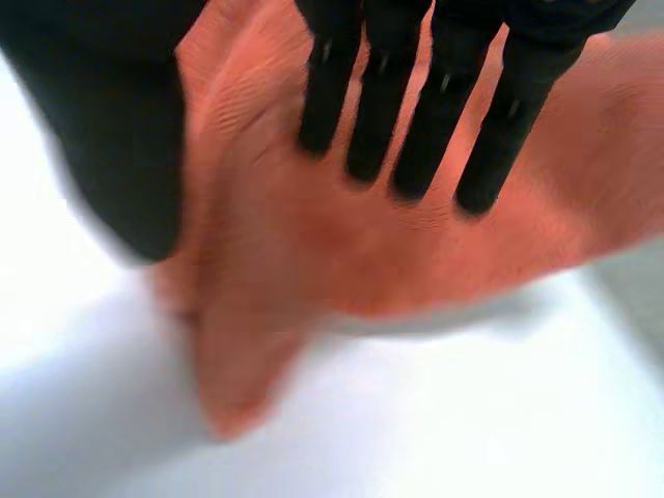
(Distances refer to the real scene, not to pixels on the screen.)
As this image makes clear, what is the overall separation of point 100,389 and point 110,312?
0.035 meters

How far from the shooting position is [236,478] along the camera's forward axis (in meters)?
0.182

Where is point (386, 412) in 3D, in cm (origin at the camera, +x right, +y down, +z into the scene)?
(3.6, 10.2, 25.0)

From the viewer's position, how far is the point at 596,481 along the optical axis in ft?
1.112

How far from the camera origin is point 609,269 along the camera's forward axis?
576 mm

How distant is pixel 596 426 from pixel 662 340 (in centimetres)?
25.1

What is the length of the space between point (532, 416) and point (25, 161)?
0.399 metres

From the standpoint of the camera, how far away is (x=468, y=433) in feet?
0.923

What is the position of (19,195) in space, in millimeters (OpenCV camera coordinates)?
(-152, -25, 199)

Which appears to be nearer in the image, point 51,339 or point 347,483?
point 51,339

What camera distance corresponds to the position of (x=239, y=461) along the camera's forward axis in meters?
0.187

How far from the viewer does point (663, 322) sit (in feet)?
1.778

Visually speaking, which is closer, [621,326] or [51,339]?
[51,339]

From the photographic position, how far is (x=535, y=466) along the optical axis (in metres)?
0.305

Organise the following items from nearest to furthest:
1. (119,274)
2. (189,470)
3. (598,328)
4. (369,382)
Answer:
1. (189,470)
2. (119,274)
3. (369,382)
4. (598,328)

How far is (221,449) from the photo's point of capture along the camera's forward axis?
18.5 centimetres

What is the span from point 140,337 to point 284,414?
8.2 cm
